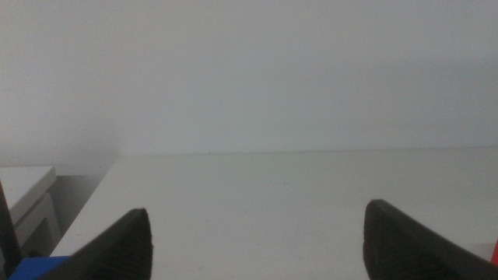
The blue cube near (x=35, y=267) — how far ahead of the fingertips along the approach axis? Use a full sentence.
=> Ignoring sideways offset, the blue cube near (x=35, y=267) is ahead of the fingertips along the tool axis by 151 mm.
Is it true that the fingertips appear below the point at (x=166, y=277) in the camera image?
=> No.
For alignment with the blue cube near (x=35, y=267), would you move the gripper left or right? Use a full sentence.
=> From the hand's current position, the blue cube near (x=35, y=267) is to the left.
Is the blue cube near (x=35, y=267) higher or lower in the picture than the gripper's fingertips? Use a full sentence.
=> In the picture, the blue cube near (x=35, y=267) appears lower than the gripper's fingertips.
